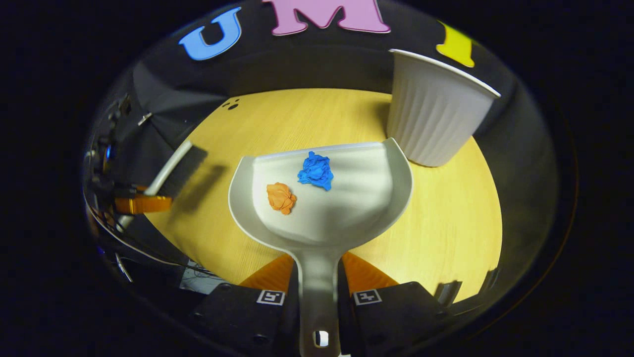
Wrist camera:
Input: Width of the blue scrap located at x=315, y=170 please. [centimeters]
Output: 3.7 centimeters
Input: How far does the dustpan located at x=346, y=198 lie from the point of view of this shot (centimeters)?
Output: 16.8 centimeters
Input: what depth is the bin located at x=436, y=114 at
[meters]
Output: 0.149 meters
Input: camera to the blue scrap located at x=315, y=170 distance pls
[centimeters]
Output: 17.7 centimeters
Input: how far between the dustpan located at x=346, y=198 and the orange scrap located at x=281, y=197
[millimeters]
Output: 73 millimeters
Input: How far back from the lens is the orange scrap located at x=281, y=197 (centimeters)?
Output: 17.3 centimeters
